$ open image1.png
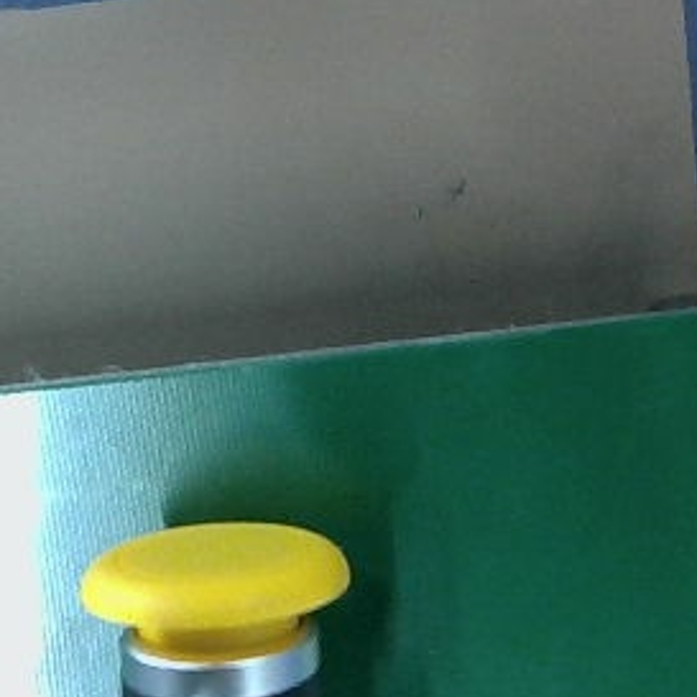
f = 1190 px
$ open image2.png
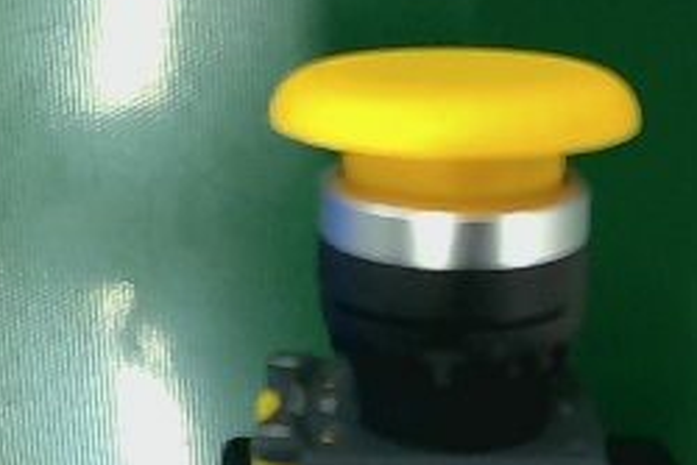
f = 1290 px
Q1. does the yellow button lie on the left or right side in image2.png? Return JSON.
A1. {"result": "right"}

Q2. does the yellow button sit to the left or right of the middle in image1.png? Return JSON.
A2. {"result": "left"}

